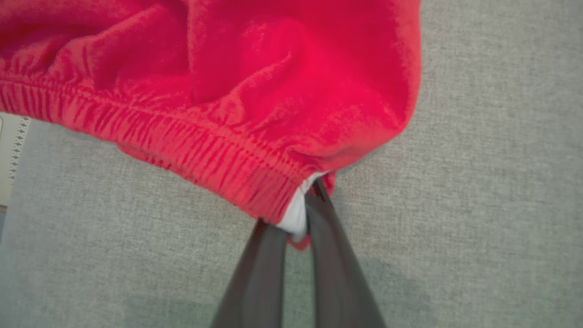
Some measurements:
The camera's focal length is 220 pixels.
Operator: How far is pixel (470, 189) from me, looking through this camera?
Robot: Approx. 9.9 cm.
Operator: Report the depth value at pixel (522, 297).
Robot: Approx. 9.2 cm.
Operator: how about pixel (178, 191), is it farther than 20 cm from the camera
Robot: No.
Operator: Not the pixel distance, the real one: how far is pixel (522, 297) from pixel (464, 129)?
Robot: Approx. 7.9 cm.
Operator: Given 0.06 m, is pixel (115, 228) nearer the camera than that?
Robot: No.
